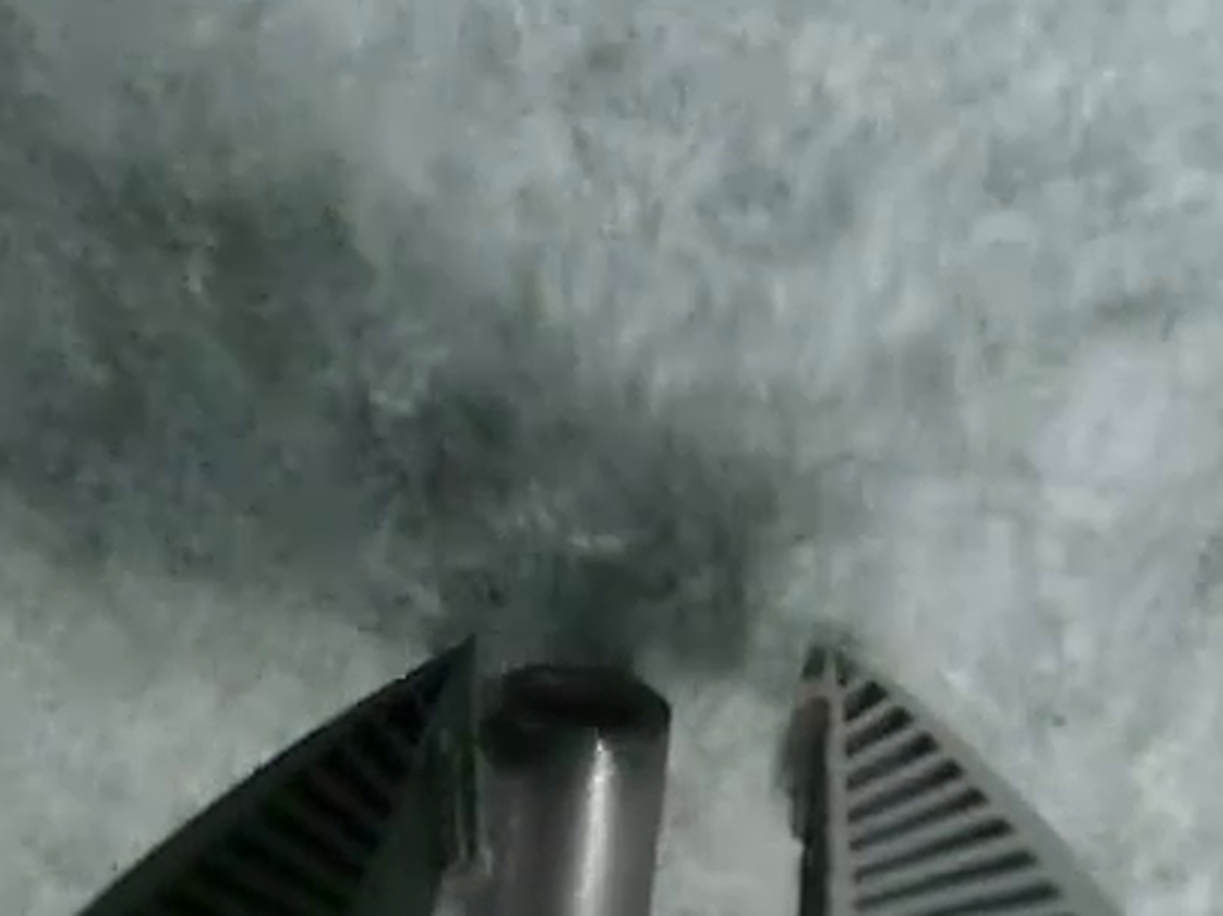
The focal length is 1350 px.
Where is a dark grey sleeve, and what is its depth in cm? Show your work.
Pixel: (566, 863)
Edge pixels: (480, 854), (653, 873)
Apparent size = √((653 - 480)² + (873 - 854)²) = 174 px
Actual size ≈ 1.5 cm
Distance from the camera = focal length × actual size / apparent size = 1350 × 1.5 / 174 = 11.6 cm
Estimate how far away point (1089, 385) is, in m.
0.123
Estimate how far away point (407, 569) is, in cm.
13.0
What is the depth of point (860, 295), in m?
0.122
